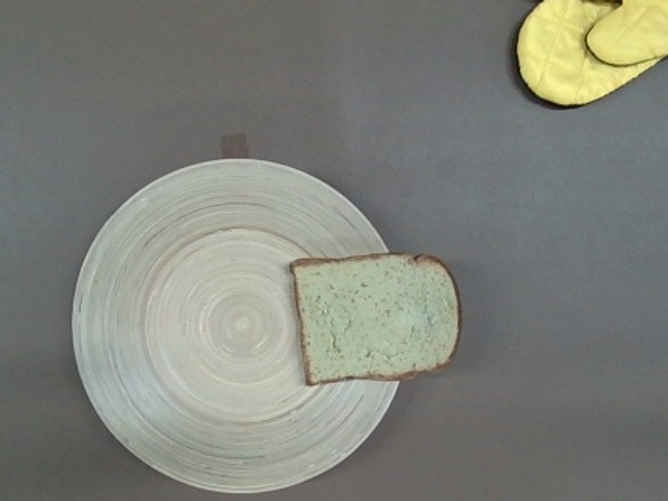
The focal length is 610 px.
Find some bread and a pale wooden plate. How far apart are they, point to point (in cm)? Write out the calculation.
Bread: at (380, 319), depth ≈ 52.6 cm
Pale wooden plate: at (196, 346), depth ≈ 56.9 cm
Gap across the image ≈ 16.8 cm
Depth gap = 56.9 - 52.6 = 4.3 cm
Straight-line distance = √(gap across the image² + depth gap²) = √(16.8² + 4.3²) = 17.3 cm
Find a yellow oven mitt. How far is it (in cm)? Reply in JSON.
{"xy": [640, 11], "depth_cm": 51.9}
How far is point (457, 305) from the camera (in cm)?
50.8
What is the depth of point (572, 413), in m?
0.587
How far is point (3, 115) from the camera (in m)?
0.552
